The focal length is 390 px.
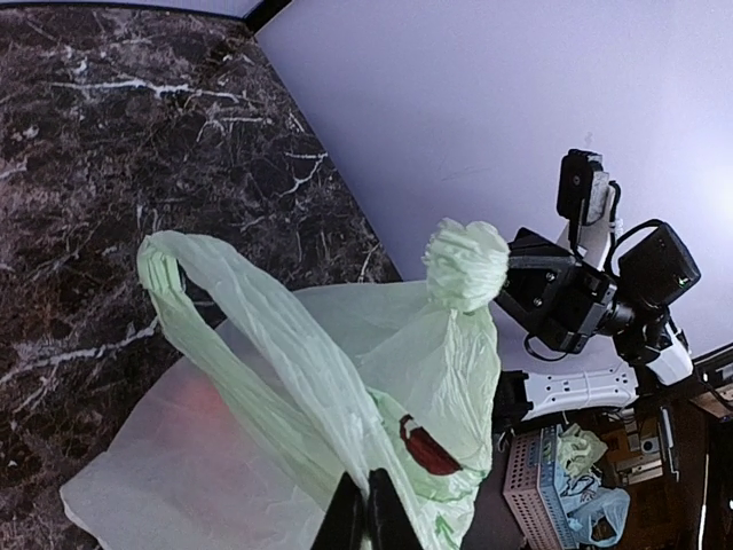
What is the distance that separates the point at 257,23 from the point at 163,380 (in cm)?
66.3

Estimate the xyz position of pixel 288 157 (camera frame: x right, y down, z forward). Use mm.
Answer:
(-98, -170, 539)

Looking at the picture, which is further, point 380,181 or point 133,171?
point 380,181

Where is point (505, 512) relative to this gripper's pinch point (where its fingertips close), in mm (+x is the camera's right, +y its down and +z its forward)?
(313, 445, 595)

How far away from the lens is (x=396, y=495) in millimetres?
76

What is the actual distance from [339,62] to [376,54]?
0.07m

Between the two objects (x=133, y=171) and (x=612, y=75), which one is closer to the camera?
(x=133, y=171)

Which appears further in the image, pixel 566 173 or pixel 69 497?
pixel 566 173

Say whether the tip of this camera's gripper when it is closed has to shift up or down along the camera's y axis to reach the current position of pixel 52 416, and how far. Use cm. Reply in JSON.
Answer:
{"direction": "down", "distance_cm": 4.0}

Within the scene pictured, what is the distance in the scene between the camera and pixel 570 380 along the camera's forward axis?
51.2 centimetres

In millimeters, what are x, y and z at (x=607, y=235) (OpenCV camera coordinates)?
(191, -31, 257)

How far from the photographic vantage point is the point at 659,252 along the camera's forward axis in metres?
0.26

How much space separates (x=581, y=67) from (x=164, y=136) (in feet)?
1.97

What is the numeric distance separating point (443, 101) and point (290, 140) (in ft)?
0.86

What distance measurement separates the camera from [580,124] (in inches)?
20.80

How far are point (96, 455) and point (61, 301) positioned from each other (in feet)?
0.37

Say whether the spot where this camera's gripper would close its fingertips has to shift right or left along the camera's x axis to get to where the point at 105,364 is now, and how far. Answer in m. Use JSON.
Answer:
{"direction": "left", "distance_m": 0.188}

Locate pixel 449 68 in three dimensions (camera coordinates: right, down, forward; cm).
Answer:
(15.3, -34.3, 57.3)

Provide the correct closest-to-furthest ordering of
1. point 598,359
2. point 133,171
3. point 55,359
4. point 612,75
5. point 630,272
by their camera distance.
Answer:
point 55,359, point 630,272, point 133,171, point 612,75, point 598,359

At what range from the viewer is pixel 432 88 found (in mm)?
598

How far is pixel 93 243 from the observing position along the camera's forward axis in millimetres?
267

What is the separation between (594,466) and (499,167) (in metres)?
0.75

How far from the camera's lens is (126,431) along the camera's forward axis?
0.23 metres

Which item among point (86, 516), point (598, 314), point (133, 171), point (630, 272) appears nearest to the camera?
point (86, 516)

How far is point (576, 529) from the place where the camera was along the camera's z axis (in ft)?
2.10

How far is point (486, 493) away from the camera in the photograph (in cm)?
64.9

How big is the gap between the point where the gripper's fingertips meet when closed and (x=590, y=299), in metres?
0.24
